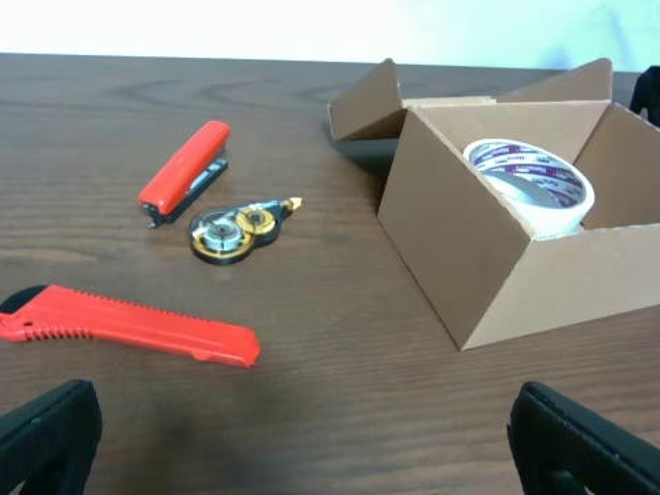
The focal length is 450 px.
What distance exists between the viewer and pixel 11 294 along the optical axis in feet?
0.852

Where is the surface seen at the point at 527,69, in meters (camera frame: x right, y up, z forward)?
(0.301, 0.273, 0.701)

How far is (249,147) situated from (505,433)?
0.313 metres

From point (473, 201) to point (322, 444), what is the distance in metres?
0.155

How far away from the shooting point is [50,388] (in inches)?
8.79

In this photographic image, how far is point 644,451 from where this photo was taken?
68 mm

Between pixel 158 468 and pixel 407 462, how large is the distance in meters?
0.123

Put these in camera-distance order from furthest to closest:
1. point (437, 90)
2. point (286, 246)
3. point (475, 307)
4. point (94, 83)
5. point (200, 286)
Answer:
1. point (437, 90)
2. point (94, 83)
3. point (286, 246)
4. point (200, 286)
5. point (475, 307)

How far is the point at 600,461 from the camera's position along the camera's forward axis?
0.070 meters

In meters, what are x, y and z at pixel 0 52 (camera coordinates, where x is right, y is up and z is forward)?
(-0.380, 0.225, 0.487)

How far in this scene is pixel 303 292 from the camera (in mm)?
301

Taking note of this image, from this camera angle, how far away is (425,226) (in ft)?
0.999

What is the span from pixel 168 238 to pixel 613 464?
11.74 inches

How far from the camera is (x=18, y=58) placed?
1.581 ft

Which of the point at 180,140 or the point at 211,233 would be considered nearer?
the point at 211,233

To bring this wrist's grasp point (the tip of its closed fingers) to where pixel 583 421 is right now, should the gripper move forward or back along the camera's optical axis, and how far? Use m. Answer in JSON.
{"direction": "back", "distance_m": 0.018}

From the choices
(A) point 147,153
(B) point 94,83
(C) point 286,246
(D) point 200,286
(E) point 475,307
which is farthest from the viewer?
(B) point 94,83

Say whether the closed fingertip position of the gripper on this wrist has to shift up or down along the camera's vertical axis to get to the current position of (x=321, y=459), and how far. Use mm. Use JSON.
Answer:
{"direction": "down", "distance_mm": 73}

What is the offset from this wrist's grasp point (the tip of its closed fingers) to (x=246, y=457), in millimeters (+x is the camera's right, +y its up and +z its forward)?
(-34, -70, 122)

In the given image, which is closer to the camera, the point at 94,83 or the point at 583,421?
the point at 583,421

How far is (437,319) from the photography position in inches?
11.95

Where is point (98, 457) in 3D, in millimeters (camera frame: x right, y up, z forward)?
(-111, -100, 204)

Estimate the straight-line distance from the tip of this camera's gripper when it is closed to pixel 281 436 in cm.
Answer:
14.8

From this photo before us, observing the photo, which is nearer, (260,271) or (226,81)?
(260,271)

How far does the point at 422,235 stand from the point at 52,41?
0.493 metres

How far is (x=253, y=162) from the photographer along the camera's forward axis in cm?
40.3

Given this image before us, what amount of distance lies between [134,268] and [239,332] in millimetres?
92
